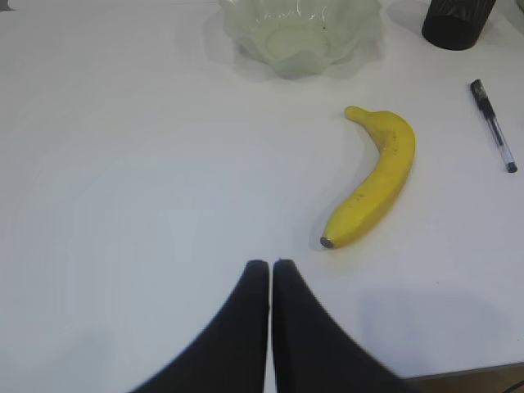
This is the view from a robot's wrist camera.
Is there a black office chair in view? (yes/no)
no
